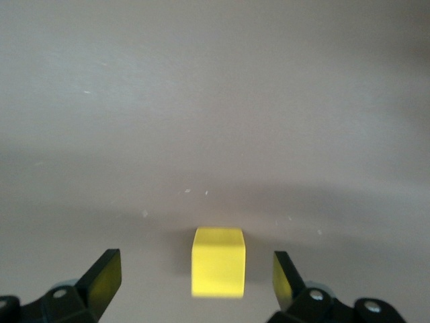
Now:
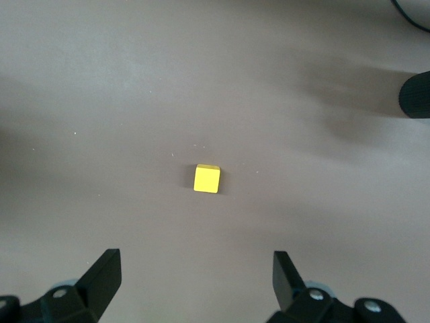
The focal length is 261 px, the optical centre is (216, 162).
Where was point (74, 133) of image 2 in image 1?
out of view
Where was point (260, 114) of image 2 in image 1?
[316, 117]
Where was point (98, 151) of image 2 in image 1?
[1, 218]
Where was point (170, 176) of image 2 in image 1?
[145, 256]
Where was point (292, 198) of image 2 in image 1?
[395, 280]
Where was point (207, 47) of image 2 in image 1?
out of view
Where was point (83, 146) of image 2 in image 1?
out of view
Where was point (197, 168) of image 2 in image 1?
[195, 250]
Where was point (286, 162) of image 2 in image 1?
[377, 209]
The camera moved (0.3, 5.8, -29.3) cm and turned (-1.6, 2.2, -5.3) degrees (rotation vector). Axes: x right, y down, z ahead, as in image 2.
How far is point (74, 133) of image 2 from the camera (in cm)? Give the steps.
Same point in image 1: out of view, so can't triangulate
Depth by eye: about 57.1 cm
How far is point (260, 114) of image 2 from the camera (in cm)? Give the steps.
Same point in image 1: (316, 117)
Lens distortion: small
Corrected for the turn = (316, 117) rotated by (1.6, -2.2, 5.3) degrees = (309, 119)
Shift in x = 309 - 260 = 49 px
Pixels from centre = 309 - 216 = 93 px
Depth = (focal length * move right - pixels from centre * move ahead) / shift = (261 * 0.3 - 93 * (-29.3)) / 49 = (78.3 - (-2724.9)) / 49 = 2803.2 / 49 = 57.2 cm
